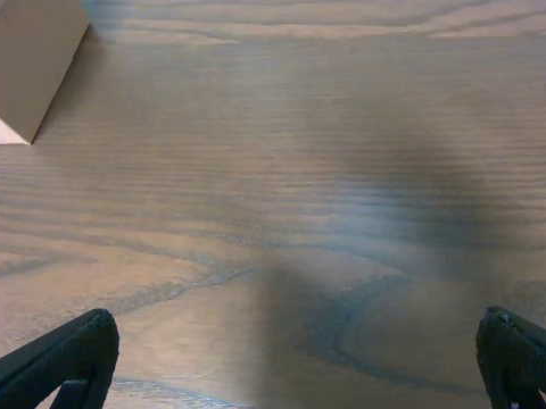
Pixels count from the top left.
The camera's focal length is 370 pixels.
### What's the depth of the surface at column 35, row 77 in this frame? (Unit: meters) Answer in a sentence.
The camera is separated from the surface at column 35, row 77 by 0.263m.

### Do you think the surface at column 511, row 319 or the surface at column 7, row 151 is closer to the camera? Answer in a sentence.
Out of the surface at column 511, row 319 and the surface at column 7, row 151, closest to the camera is the surface at column 511, row 319.

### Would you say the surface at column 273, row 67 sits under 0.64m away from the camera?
Yes.

